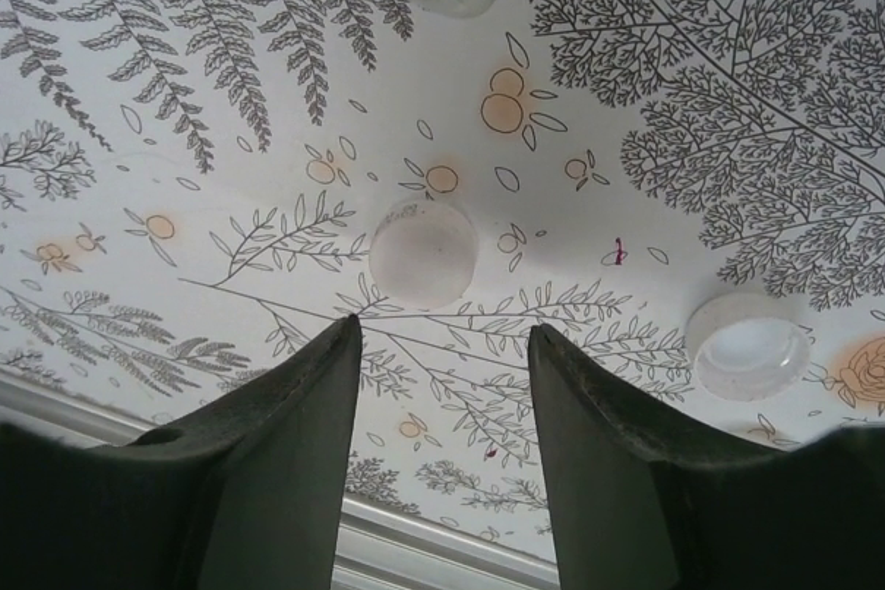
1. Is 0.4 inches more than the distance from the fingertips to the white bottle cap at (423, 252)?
no
